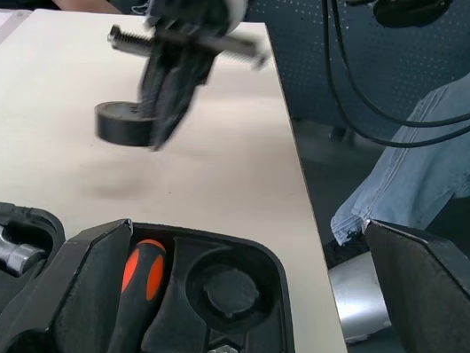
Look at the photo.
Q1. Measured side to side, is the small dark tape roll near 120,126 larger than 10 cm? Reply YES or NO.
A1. NO

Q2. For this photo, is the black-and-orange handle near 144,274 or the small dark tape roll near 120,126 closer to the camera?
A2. the black-and-orange handle

